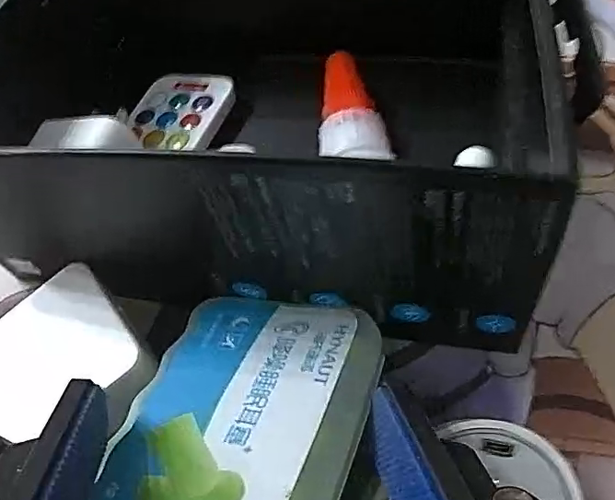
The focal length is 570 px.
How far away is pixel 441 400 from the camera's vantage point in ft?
0.472

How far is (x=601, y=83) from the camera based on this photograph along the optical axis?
0.365ft

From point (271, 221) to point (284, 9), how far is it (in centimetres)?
11.8

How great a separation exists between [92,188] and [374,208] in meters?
0.065

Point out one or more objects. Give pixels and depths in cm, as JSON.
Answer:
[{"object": "black box", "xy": [304, 244], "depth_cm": 12.5}, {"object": "green-and-blue pouch", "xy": [259, 446], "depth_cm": 10.9}]

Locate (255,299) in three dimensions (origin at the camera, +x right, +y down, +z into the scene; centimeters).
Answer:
(-1.4, 1.3, 15.0)

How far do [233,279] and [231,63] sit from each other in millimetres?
115

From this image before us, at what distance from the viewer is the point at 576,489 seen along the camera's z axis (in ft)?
0.357

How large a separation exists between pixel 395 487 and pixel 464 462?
1.6 cm

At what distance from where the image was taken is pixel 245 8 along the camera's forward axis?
20.4 centimetres

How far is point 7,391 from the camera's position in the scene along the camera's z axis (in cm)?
13.6

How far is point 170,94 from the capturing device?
8.50 inches

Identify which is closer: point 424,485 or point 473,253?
point 424,485

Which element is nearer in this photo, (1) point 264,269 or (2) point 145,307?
(1) point 264,269

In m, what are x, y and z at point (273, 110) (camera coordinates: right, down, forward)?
(-0.012, -0.052, 0.206)

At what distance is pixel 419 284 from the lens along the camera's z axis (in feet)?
0.417

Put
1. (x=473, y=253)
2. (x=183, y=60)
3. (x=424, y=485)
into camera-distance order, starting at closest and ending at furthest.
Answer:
(x=424, y=485), (x=473, y=253), (x=183, y=60)

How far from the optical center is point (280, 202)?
113 mm
